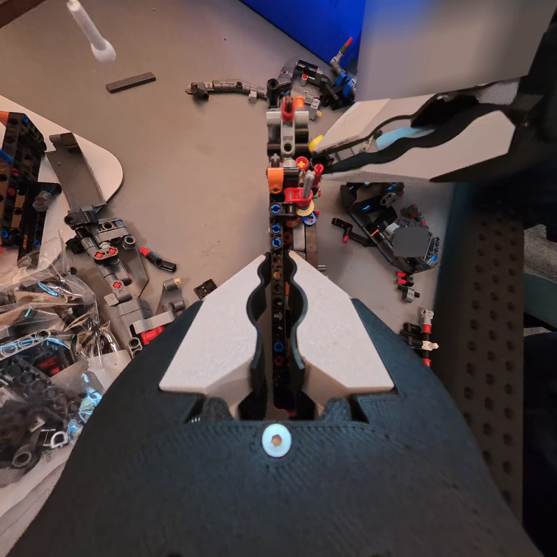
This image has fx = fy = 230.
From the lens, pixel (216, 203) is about 8.8 in away.
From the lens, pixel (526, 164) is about 5.3 in away.
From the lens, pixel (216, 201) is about 8.8 in away.
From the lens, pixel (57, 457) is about 5.3 in away.
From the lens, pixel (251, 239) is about 8.7 in away.
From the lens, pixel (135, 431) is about 2.1 in away.
